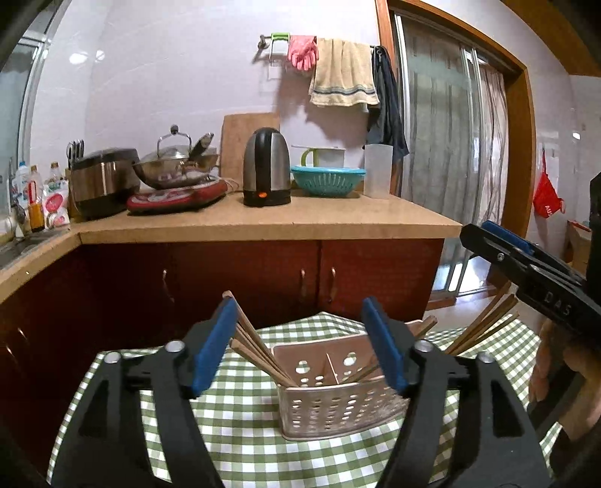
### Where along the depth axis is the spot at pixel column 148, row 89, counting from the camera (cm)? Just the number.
78.1

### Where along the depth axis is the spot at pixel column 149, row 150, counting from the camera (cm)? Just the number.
89.1

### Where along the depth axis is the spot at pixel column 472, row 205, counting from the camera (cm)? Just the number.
128.8

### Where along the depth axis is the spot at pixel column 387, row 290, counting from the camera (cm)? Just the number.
60.1

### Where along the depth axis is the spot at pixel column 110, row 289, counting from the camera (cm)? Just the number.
52.9

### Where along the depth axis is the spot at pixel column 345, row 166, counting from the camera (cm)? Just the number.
101.7

